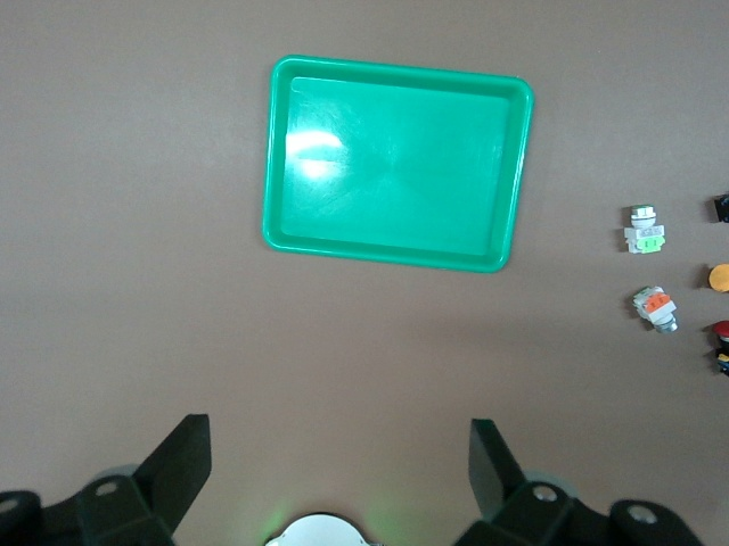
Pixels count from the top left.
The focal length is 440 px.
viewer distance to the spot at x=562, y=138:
59 cm
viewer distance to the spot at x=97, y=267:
64 cm
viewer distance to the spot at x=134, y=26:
58 cm
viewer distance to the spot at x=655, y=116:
58 cm
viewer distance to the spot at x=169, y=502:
12 cm
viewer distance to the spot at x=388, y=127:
59 cm
